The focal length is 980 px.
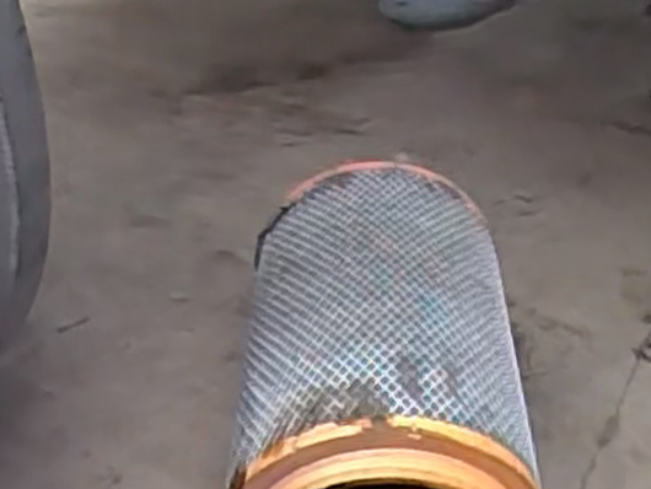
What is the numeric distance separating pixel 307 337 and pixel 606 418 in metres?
0.418

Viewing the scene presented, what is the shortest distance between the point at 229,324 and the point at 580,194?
56.9 cm

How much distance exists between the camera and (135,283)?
1.435 m

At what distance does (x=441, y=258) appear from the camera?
0.938m

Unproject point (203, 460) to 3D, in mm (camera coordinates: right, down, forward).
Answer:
(-136, 241, 1097)

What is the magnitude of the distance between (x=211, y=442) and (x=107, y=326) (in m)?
0.314

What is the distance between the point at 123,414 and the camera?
1.184 m

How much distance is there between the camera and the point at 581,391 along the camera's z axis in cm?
114.3

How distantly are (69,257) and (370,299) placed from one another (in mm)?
782

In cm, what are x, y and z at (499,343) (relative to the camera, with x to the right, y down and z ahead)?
(15.8, 9.0, 88.0)

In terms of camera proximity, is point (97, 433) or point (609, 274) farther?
point (609, 274)

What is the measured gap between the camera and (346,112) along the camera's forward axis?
180.5cm

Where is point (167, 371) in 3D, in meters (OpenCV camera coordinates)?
(-0.200, 0.162, 1.257)

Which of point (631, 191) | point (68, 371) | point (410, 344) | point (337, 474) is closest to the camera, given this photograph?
point (337, 474)

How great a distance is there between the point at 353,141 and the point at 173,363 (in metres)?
0.645

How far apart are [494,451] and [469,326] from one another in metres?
0.154

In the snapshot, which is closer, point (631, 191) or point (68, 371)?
point (68, 371)

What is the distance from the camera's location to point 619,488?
102.5cm

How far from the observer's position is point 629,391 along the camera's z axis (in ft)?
3.651

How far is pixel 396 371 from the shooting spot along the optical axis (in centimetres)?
79.6

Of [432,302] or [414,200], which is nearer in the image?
[432,302]

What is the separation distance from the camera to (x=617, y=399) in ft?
3.657

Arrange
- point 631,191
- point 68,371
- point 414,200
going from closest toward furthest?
point 414,200 → point 68,371 → point 631,191
